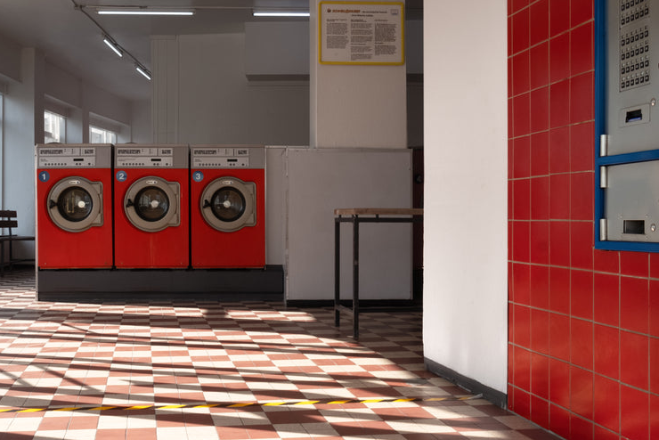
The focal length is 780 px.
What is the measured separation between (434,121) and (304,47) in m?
6.85

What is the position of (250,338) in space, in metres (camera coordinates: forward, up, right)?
(4.91, -0.75, -0.50)

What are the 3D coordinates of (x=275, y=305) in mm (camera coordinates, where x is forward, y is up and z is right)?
(6824, -757, -476)

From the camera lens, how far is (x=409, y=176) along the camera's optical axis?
6.75 m

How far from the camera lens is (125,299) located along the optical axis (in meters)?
7.23

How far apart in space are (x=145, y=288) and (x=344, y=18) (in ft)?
10.1

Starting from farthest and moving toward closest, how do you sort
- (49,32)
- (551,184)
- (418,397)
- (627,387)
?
(49,32)
(418,397)
(551,184)
(627,387)

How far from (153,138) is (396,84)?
18.1ft

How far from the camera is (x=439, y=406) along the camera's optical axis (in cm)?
313

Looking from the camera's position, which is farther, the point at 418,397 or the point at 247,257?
the point at 247,257

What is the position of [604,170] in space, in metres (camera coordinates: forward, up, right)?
(2.39, 0.15, 0.84)

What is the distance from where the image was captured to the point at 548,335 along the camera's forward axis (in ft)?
9.01

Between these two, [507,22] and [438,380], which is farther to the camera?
[438,380]

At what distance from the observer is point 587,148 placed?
2.50 metres

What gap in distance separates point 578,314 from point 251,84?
31.7ft

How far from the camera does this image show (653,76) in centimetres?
214

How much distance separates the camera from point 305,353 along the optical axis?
439 cm

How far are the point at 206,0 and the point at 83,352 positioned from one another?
6.16 meters

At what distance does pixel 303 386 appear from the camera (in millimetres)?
3507

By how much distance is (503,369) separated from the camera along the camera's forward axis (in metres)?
3.10

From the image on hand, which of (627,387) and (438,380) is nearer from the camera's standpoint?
(627,387)

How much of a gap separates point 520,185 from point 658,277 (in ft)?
2.97

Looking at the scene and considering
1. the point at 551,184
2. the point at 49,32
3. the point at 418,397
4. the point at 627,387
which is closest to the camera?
the point at 627,387
